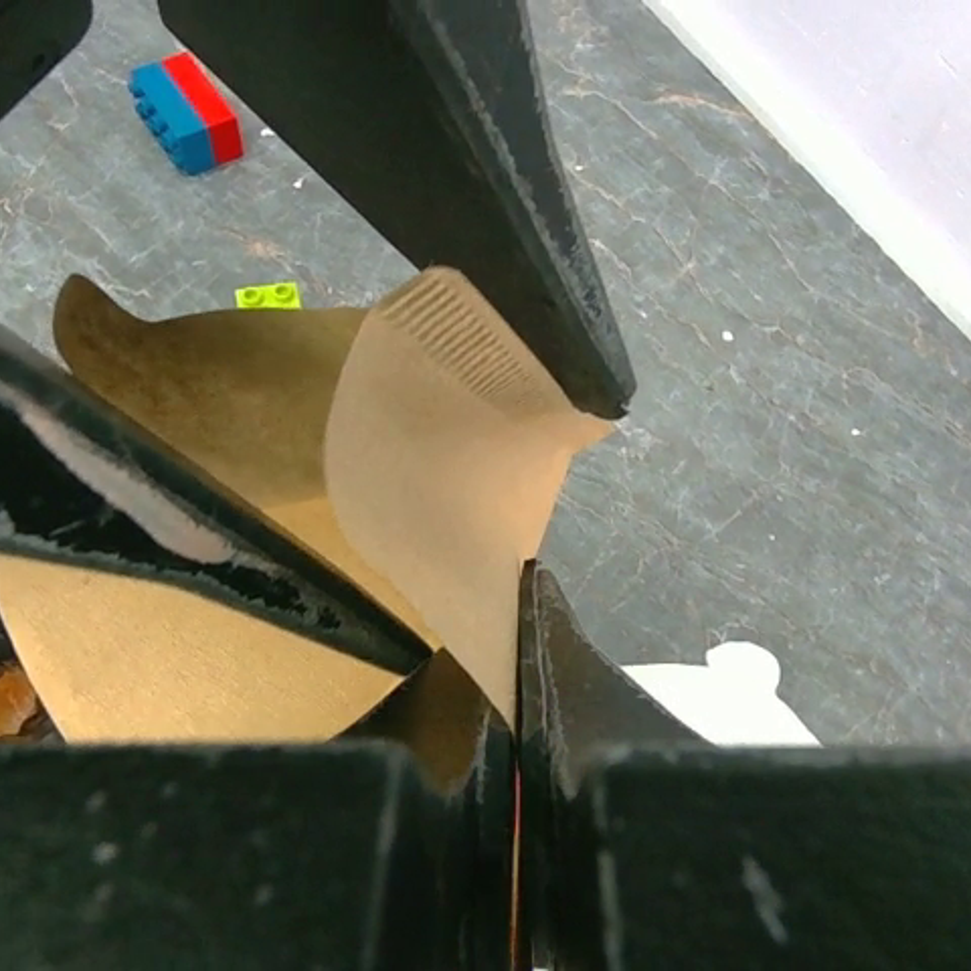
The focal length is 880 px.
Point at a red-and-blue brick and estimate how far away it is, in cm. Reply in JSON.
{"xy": [185, 112], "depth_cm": 52.5}
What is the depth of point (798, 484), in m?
0.514
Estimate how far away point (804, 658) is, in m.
0.468
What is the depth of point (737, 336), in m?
0.553
